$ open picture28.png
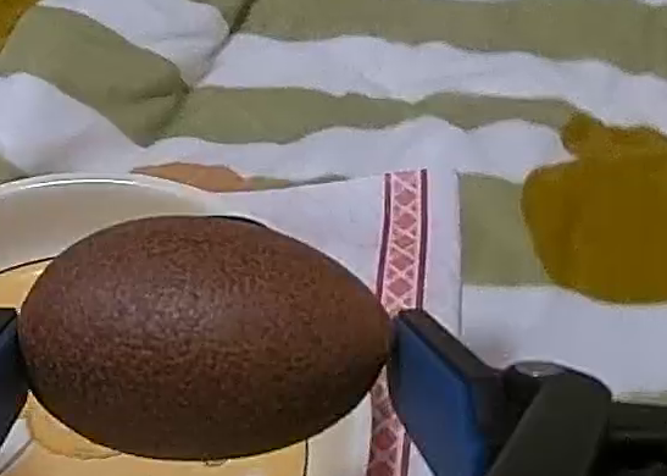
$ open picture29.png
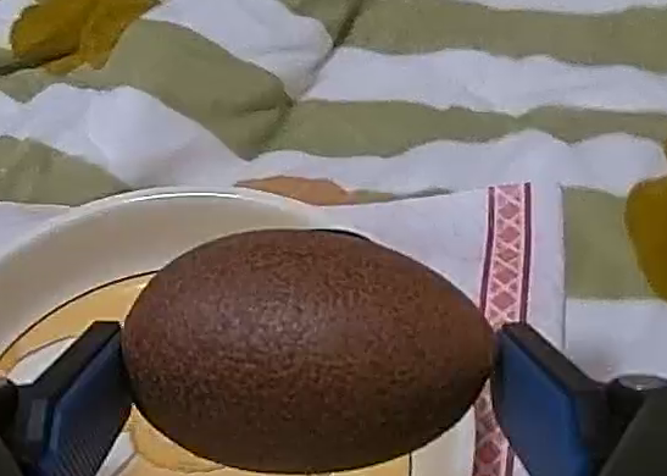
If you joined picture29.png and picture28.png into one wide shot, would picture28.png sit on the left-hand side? no
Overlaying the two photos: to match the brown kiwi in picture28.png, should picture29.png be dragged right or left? left
